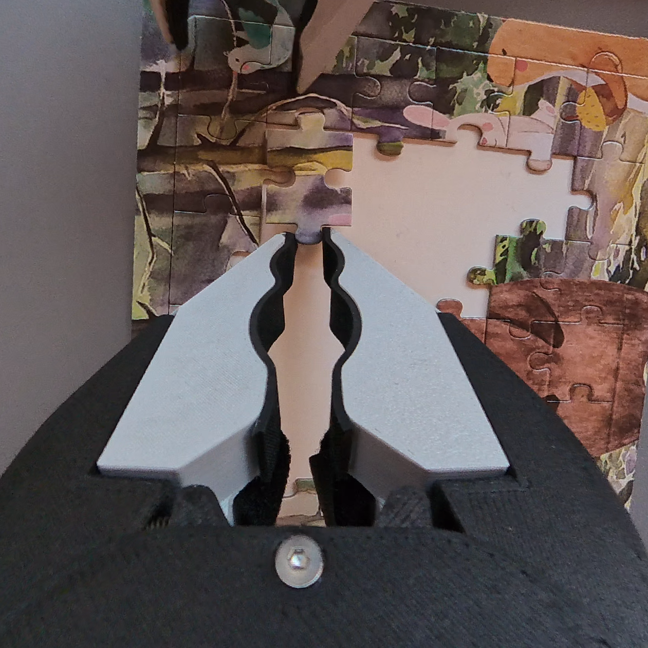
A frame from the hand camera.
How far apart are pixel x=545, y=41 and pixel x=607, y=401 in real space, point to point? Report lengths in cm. 15.2 cm.
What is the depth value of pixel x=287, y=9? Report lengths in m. 0.134 m.
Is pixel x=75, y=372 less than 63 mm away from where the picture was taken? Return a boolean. False
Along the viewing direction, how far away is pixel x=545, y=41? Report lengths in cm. 15.1 cm.
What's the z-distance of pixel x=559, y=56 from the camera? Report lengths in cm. 15.4 cm.
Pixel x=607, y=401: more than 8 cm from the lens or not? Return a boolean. True
